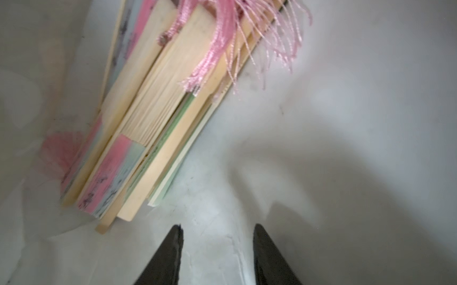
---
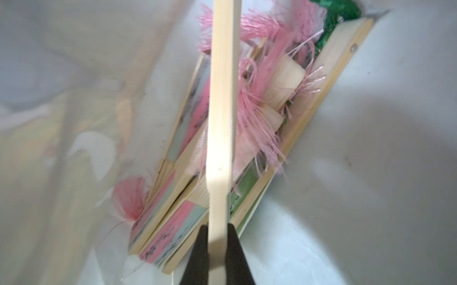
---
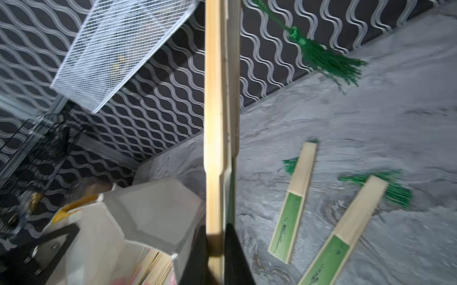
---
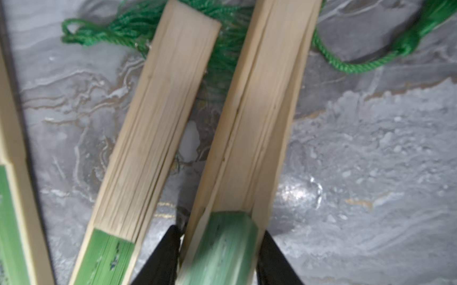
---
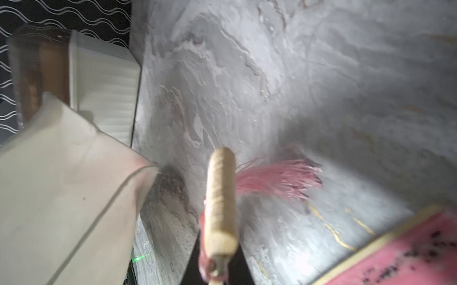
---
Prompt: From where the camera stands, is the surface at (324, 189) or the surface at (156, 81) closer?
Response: The surface at (324, 189).

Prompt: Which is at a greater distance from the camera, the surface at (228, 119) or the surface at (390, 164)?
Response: The surface at (228, 119).

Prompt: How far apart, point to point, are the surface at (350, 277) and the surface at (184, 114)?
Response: 8.6 inches.

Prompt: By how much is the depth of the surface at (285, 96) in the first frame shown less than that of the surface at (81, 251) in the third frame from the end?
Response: 7.8 inches.

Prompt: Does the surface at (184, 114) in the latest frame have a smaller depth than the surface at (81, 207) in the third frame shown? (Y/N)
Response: Y.

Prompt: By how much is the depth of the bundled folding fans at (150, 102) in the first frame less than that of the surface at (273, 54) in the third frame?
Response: 15.1 inches.

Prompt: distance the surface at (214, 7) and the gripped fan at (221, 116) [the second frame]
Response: 1.5 inches.

